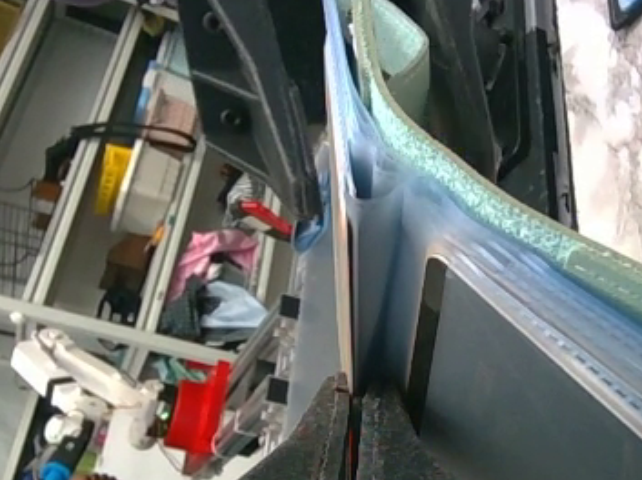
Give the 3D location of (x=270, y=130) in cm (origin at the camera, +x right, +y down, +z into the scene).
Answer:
(-1.3, -2.9, 19.2)

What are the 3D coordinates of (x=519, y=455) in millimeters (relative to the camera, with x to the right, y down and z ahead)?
(32, 35, 111)

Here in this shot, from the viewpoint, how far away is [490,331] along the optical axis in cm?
10.6

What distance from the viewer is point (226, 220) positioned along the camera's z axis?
2713mm

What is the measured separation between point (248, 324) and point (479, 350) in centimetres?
209.2

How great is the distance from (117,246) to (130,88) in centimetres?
58.3

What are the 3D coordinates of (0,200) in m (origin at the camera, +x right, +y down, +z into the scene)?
(-1.018, -0.120, 2.403)

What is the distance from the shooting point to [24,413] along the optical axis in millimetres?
2539

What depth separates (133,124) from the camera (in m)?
2.513

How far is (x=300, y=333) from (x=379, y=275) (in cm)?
78.4

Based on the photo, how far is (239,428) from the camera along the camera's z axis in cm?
95.9

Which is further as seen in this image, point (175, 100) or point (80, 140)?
point (175, 100)

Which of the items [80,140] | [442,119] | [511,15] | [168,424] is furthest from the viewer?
[80,140]

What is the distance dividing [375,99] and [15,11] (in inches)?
112.00

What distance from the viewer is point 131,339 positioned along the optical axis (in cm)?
212.9

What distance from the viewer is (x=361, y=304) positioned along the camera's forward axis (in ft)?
0.396

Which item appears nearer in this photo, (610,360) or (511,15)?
(610,360)

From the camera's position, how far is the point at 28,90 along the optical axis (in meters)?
2.592

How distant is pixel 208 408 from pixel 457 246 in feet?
3.468

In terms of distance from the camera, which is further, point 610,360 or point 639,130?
point 639,130

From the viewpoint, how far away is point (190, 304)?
2.239 metres

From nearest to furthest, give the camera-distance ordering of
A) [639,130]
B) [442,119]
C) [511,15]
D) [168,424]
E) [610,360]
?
[610,360] < [442,119] < [639,130] < [511,15] < [168,424]

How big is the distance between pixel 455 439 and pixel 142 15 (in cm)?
287.2
